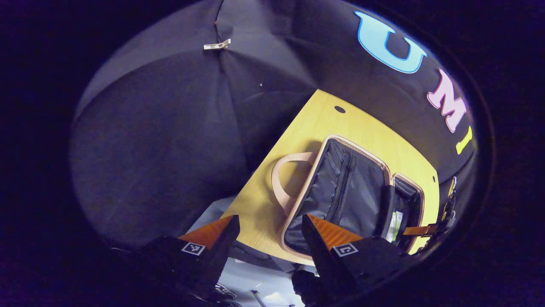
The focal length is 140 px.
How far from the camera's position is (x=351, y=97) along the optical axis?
1.668 ft

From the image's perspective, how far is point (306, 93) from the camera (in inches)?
22.97

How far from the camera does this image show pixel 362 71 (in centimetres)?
35.1

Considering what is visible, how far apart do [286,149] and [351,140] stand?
0.796 feet

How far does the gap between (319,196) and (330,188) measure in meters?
0.03

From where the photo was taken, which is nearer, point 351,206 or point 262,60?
point 351,206

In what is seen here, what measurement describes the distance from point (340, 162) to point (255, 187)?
20.6 cm

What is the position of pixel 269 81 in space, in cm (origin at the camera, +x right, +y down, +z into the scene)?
(-1.0, -34.8, 48.3)

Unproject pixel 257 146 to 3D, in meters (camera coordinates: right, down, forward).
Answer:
(-0.071, -0.051, 0.647)

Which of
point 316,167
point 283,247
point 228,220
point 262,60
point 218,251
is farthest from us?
point 262,60

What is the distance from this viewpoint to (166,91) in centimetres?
24.6

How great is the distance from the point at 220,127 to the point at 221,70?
238 mm

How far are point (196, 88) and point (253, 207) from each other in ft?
1.36

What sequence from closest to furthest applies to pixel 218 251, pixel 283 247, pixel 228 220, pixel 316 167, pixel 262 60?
1. pixel 218 251
2. pixel 228 220
3. pixel 283 247
4. pixel 316 167
5. pixel 262 60

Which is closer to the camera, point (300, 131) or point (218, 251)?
point (218, 251)

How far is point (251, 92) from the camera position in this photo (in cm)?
48.2

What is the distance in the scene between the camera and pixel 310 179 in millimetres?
251

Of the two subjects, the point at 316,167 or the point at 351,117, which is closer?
the point at 316,167

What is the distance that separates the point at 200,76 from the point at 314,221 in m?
0.48

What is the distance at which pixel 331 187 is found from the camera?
256 mm

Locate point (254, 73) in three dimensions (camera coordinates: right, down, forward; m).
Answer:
(-0.067, -0.356, 0.423)

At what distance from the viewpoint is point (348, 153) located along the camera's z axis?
0.30m

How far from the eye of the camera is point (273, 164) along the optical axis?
31.8 centimetres
